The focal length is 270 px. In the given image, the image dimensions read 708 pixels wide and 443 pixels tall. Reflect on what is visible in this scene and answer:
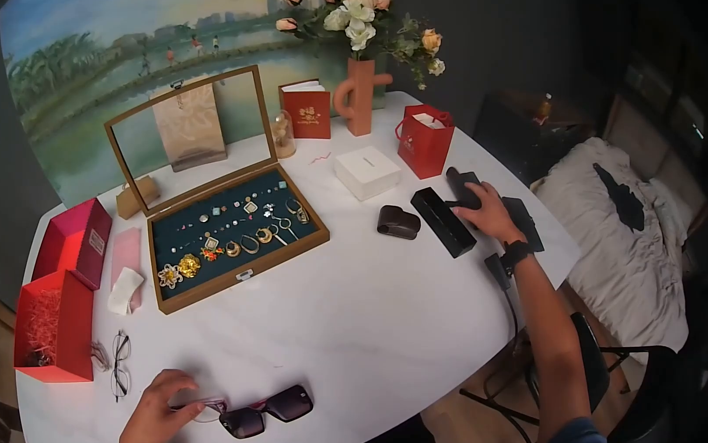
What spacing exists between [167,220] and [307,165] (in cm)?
35.9

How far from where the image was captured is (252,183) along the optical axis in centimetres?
57.4

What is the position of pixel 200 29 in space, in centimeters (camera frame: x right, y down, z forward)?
(-35.9, -47.2, 45.1)

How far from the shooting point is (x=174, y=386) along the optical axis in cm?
25.6

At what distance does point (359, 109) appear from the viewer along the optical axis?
2.244 ft

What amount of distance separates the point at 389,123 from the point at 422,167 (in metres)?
0.245

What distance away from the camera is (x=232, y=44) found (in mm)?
518

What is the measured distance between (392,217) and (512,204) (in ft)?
1.090

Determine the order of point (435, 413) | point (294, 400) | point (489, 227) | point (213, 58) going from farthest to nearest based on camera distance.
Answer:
point (435, 413) → point (213, 58) → point (489, 227) → point (294, 400)

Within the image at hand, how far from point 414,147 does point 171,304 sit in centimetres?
60.5

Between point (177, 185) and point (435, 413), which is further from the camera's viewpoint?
point (435, 413)

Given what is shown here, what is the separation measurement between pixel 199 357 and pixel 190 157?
1.703 feet

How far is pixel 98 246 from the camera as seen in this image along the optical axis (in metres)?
0.412

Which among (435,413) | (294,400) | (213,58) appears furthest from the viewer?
(435,413)

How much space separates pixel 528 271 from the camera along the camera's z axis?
37.0cm

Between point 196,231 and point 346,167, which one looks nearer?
point 196,231

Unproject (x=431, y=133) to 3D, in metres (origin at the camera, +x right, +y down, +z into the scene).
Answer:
(0.174, -0.194, 0.561)

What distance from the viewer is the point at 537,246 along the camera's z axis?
0.509 m

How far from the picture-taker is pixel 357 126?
0.719 metres

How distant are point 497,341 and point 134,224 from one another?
2.659ft

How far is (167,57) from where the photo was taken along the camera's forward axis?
1.472 ft

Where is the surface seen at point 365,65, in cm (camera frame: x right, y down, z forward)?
(3.5, -39.2, 59.9)

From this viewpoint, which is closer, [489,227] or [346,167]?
[489,227]
